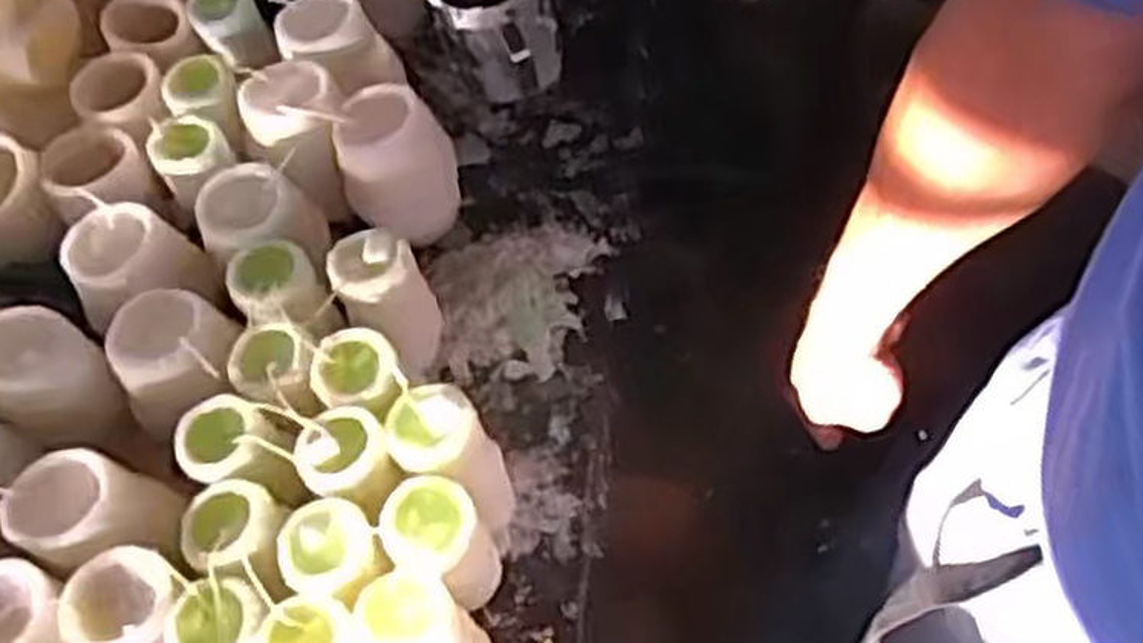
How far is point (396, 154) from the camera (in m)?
0.783
